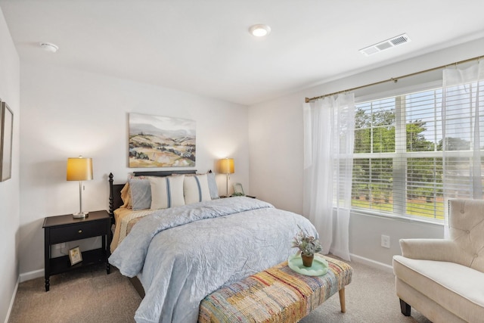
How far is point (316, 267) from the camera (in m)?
1.96
